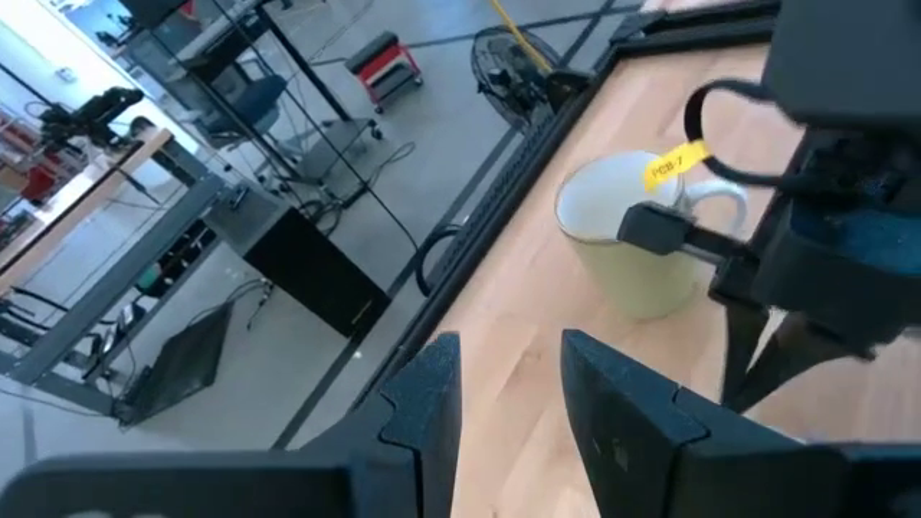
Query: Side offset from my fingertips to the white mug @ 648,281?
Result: Right: 0.13 m
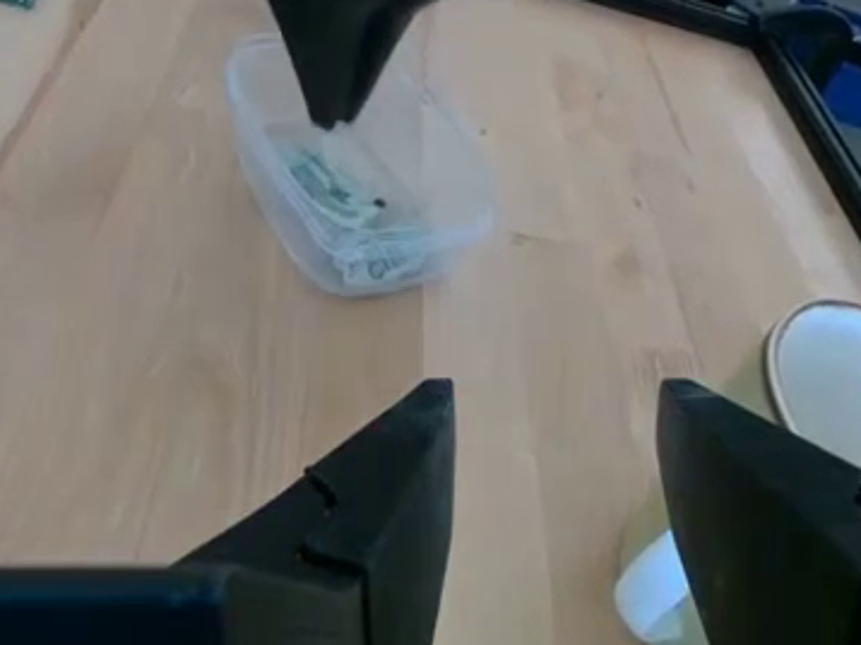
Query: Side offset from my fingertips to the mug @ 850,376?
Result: Right: 0.10 m
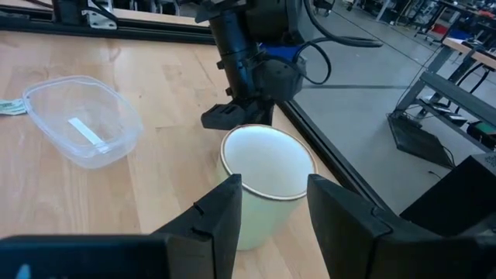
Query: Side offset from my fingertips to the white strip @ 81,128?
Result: Left: 0.24 m
